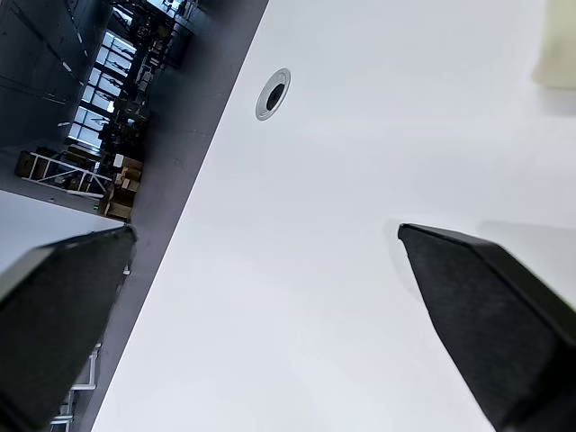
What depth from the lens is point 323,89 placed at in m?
0.28

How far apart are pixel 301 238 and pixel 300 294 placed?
0.160 ft

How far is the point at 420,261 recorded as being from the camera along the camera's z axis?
3.38 inches

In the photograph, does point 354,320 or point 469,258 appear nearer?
point 469,258

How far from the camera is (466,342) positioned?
0.217 ft

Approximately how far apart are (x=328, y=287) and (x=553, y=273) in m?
0.12

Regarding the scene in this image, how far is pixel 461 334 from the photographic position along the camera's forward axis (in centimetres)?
6.8

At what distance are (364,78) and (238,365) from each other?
0.28 m

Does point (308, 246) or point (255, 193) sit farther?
point (255, 193)

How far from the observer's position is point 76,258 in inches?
2.73

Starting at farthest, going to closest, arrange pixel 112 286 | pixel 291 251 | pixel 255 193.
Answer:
pixel 255 193, pixel 291 251, pixel 112 286

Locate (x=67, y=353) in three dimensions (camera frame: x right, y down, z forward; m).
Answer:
(-0.052, 0.030, 0.064)

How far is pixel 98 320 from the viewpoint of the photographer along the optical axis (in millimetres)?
78

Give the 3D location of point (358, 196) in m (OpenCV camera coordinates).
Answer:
(0.051, -0.023, 0.195)

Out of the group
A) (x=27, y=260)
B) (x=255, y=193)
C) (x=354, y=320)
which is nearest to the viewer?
(x=27, y=260)

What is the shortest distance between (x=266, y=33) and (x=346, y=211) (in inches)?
17.82

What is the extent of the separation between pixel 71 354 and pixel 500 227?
0.521ft

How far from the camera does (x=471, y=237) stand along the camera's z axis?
2.79 inches

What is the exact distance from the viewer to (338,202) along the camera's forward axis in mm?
209

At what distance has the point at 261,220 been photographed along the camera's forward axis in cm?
30.1

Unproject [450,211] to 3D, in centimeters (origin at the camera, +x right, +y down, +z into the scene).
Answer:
(8.4, -0.8, 14.0)

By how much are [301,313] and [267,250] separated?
0.274 feet

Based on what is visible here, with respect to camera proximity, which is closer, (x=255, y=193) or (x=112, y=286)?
(x=112, y=286)
